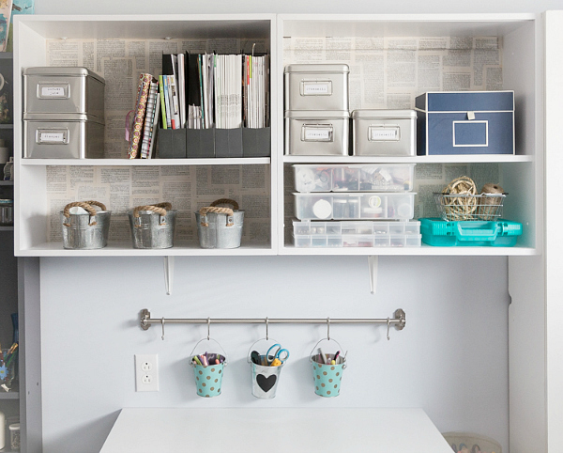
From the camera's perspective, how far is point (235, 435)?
1.48 m

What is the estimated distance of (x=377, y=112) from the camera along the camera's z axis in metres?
1.39

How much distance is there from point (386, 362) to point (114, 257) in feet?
3.15

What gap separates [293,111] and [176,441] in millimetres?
998

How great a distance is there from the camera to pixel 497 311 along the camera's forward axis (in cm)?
166

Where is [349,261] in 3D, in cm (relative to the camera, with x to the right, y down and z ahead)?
(22, 12, 165)

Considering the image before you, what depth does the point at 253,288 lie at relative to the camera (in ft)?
5.41

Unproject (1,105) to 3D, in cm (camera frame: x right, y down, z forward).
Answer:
(-84, -36, 151)

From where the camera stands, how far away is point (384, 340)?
5.46 feet

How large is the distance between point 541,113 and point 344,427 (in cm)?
107

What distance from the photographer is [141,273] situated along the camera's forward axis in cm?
165

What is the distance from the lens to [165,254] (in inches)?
55.6

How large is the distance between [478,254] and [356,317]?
0.46 meters

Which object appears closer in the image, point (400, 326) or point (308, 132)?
point (308, 132)

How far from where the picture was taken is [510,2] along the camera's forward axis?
5.37ft

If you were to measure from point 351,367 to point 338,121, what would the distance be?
2.66 ft

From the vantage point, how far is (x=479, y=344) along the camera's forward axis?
167 centimetres

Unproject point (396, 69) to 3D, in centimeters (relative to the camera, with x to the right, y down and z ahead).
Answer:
(37, -51, 163)

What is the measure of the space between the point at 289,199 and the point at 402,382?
714 mm
